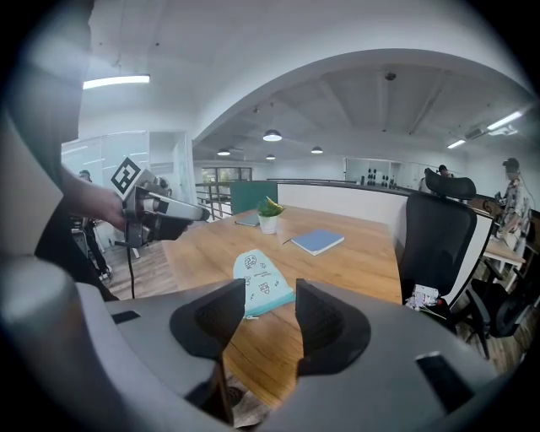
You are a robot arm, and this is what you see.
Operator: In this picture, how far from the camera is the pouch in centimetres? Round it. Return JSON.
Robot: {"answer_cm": 30}
